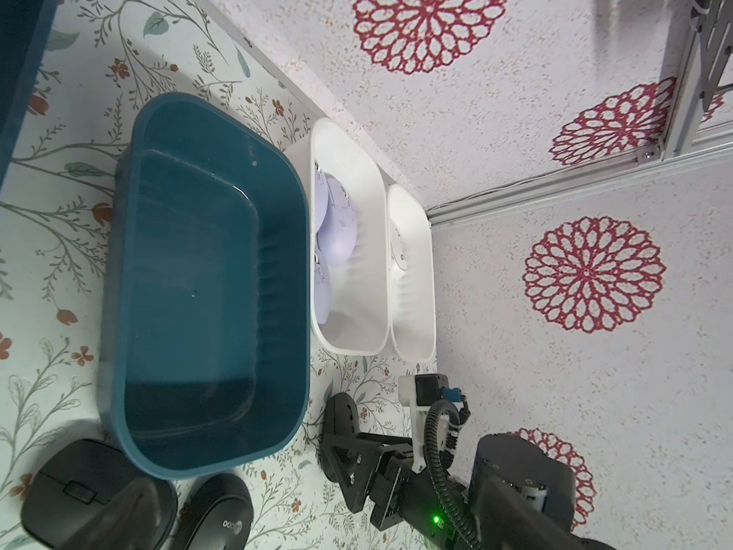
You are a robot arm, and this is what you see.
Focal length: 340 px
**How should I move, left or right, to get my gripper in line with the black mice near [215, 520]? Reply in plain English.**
Aligning the TCP with the black mice near [215, 520] requires a shift to the left.

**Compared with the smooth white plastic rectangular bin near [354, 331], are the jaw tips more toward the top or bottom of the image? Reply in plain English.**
The jaw tips are nearer the bottom of the image than the smooth white plastic rectangular bin near [354, 331].

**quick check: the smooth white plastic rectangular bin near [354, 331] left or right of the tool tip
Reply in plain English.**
With respect to the fingers, the smooth white plastic rectangular bin near [354, 331] is located on the right.

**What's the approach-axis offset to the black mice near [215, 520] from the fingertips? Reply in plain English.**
The along-axis distance from the fingertips to the black mice near [215, 520] works out to 10.7 centimeters.

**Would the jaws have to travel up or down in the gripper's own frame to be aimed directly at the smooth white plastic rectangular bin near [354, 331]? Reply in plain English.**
For pointing at the smooth white plastic rectangular bin near [354, 331], the required vertical shift in the tool frame is down.

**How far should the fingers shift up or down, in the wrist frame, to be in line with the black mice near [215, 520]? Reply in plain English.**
For the arm to point straight at the black mice near [215, 520], its up/down shift in the gripper's own frame is 17.9 centimeters down.

